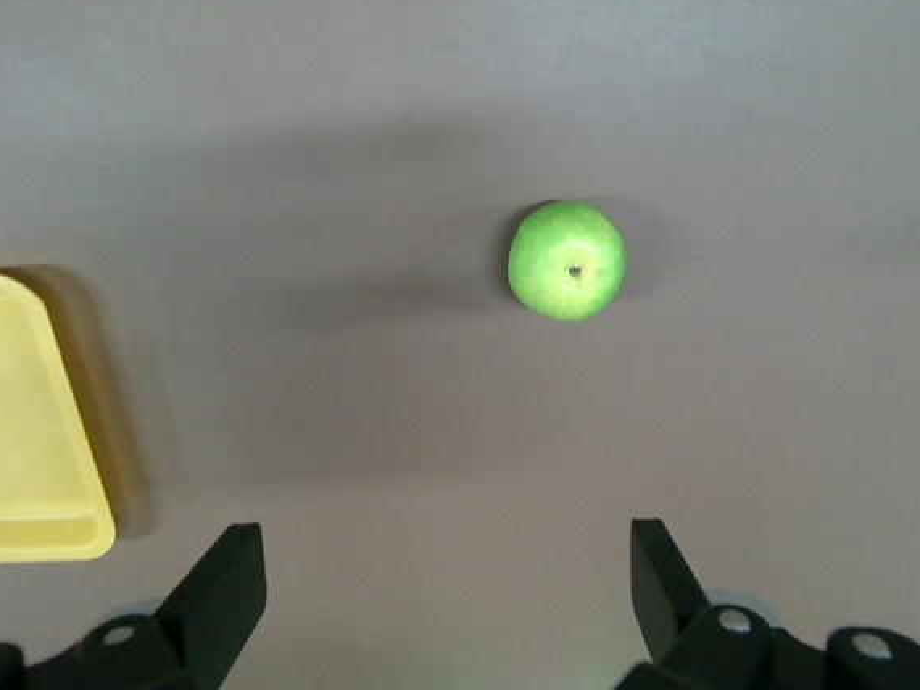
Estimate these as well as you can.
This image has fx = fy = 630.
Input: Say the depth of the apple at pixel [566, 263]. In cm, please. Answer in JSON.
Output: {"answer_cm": 39.7}
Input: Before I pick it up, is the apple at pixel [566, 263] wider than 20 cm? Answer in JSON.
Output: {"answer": false}
